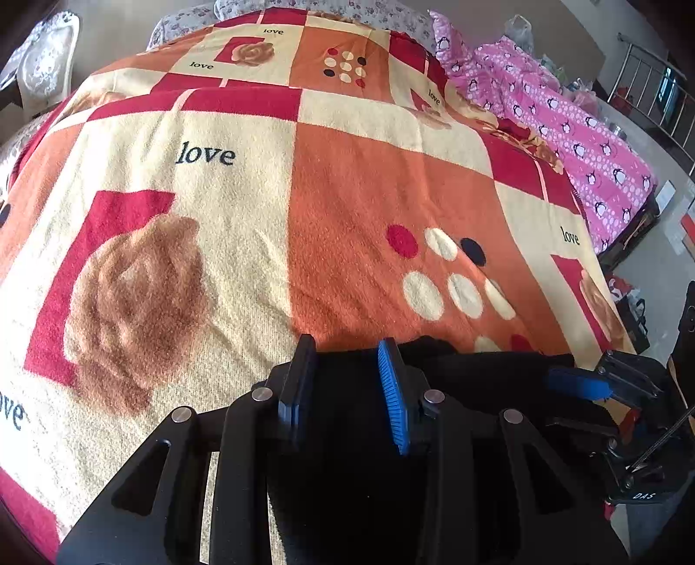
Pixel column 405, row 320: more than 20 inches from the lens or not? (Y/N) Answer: N
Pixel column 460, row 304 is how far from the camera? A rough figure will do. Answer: about 7 inches
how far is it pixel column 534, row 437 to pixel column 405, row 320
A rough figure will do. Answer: about 4 inches
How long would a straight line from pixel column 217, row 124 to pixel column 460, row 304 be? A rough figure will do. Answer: about 10 inches
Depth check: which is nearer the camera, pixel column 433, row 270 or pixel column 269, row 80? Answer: pixel column 433, row 270
